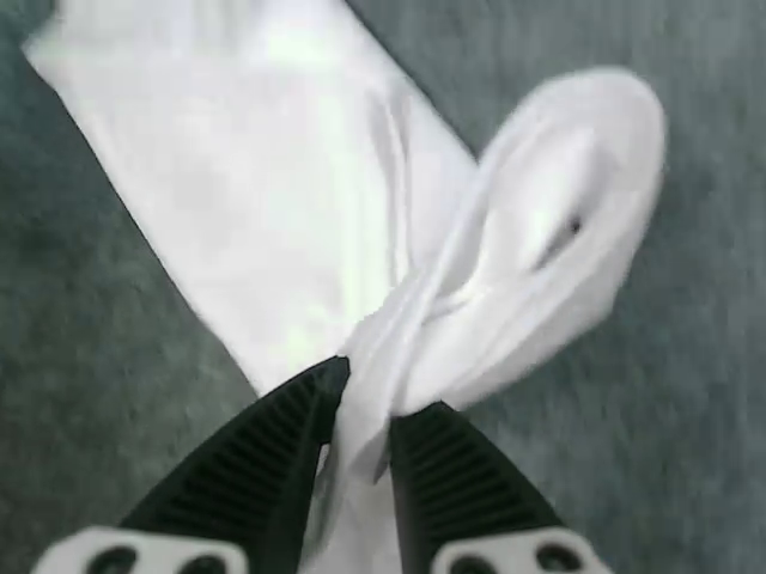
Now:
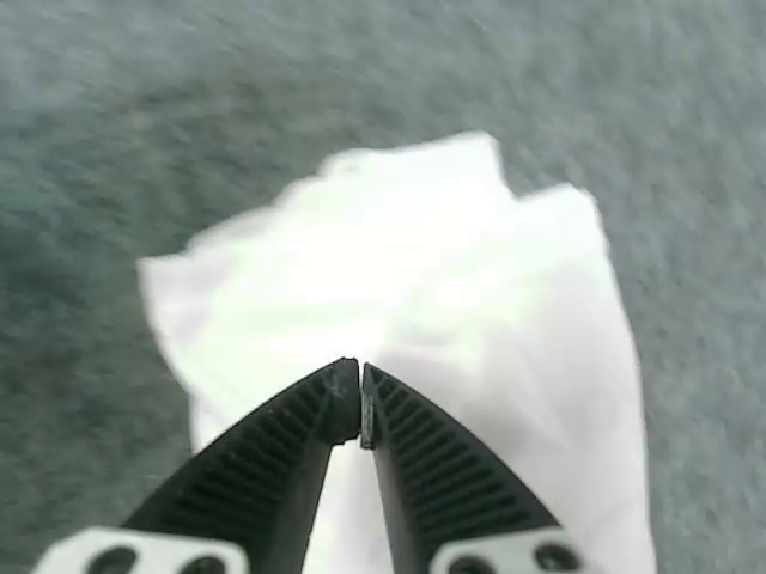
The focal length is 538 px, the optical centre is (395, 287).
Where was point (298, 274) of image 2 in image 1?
[131, 71]
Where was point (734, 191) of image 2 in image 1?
out of view
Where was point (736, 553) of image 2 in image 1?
[655, 187]
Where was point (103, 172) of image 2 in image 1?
out of view
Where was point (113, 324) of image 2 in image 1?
[11, 167]
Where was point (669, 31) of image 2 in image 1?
out of view
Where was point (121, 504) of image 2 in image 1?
[84, 303]
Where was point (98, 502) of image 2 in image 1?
[67, 307]
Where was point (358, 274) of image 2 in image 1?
[181, 51]
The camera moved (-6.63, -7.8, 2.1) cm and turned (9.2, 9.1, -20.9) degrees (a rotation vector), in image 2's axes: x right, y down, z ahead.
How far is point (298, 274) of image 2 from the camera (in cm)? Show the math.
Same point in image 1: (131, 71)
Lens distortion: small
With the camera's turn undone = (131, 71) rotated by (-9.2, -9.1, 20.9) degrees = (123, 57)
Disparity in y = 57 - 274 = -217 px
Pixels from centre = 57 - 287 = -230 px
Depth = (focal length * move down - pixels from centre * move ahead) / disparity = (538 * (-7.8) - (-230) * 2.1) / (-217) = (-4196.4 - (-483)) / (-217) = -3713.4 / (-217) = 17.1 cm
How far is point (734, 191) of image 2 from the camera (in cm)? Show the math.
Same point in image 1: out of view, so can't triangulate
Depth by eye: about 20.6 cm
